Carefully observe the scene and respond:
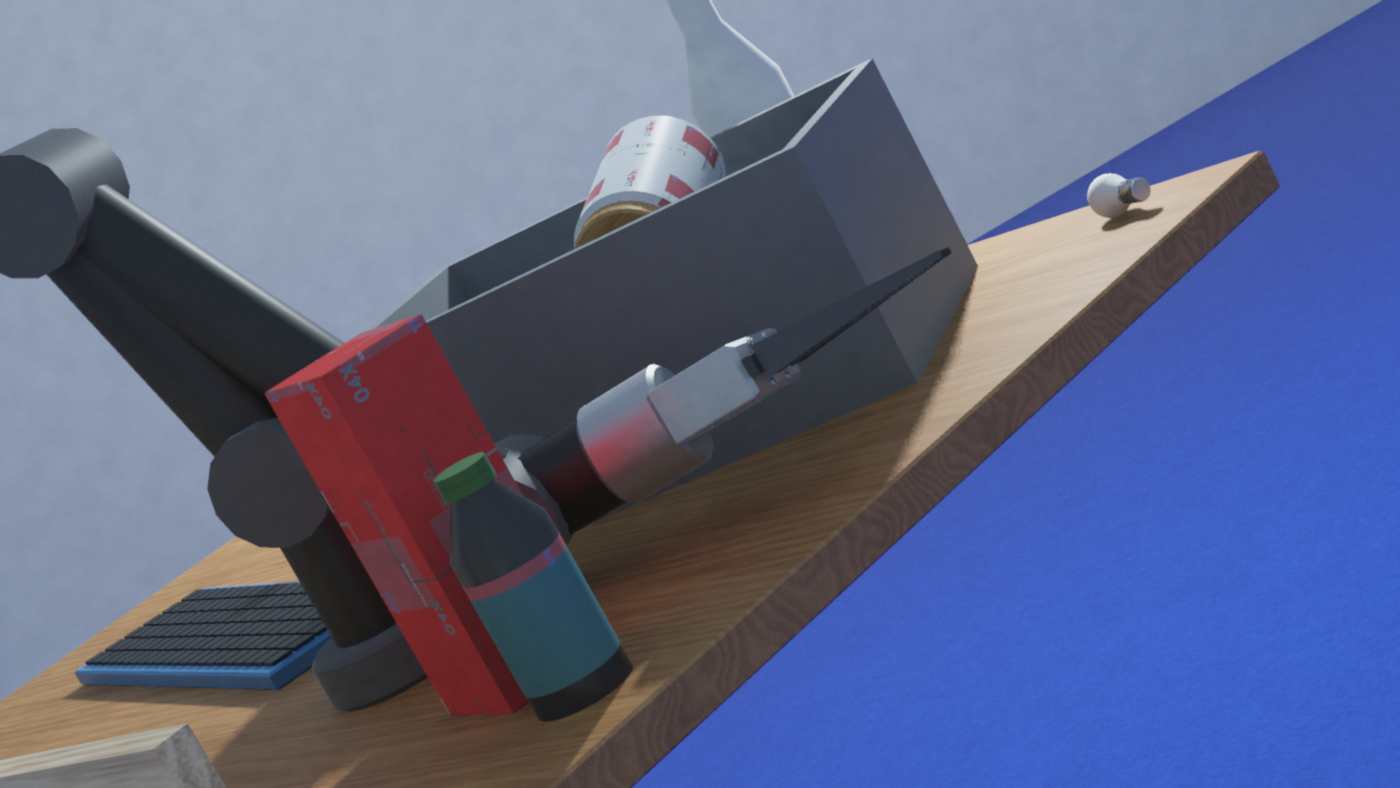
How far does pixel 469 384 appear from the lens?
1.681m

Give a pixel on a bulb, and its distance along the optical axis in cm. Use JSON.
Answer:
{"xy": [1116, 194], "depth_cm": 173.6}

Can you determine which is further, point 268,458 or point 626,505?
point 626,505

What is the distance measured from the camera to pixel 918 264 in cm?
142.8

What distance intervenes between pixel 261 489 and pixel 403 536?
7.39 inches

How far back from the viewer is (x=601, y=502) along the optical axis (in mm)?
1502

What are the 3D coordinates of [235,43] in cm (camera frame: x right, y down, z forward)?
(-92.7, -70.0, 504.3)

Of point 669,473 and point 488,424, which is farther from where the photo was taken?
point 488,424

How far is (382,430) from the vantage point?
1.341 meters

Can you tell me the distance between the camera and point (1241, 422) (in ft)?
11.222

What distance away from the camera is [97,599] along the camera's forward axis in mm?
5054

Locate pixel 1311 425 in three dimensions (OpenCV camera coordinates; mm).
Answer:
(791, 41, 3268)

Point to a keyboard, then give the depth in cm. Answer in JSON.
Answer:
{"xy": [218, 642], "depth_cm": 185.8}

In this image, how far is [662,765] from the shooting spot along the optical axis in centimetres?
330.4

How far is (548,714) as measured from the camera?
51.88 inches

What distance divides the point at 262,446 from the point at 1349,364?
7.329 ft

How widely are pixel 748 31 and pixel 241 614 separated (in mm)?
3548

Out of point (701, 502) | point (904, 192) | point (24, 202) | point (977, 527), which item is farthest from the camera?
point (977, 527)

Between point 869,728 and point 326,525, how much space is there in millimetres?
1619
